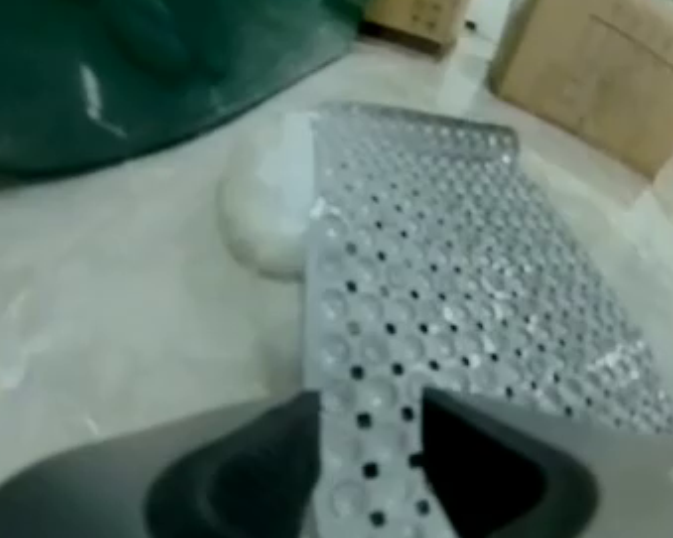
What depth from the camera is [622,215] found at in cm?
40.8

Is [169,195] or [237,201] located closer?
[237,201]

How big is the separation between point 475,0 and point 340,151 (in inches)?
130.29

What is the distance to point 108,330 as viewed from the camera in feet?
0.606

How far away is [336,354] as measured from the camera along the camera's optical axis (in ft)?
0.604

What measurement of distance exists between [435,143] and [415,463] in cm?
39.1

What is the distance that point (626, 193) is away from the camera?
480 millimetres

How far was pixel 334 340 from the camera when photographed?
188 mm

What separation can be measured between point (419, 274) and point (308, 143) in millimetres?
135

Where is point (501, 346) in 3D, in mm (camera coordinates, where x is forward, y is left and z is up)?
(213, -129, -63)

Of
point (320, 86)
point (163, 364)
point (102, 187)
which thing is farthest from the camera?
point (320, 86)

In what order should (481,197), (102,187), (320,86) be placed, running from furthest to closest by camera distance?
1. (320,86)
2. (481,197)
3. (102,187)

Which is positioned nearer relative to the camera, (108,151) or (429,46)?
(108,151)

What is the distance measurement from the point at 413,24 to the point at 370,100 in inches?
20.71

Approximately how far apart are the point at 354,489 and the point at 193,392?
109mm

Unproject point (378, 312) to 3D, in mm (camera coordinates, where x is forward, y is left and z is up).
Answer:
(203, -28, -30)

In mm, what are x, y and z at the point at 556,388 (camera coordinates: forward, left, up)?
(195, -173, -99)

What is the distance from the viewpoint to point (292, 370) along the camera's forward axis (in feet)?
0.619

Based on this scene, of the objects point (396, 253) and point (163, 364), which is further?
point (396, 253)

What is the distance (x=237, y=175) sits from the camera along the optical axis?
0.753 feet

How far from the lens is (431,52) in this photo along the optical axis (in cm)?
76.9

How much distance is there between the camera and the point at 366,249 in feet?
0.723

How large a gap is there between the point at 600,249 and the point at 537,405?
0.965 feet
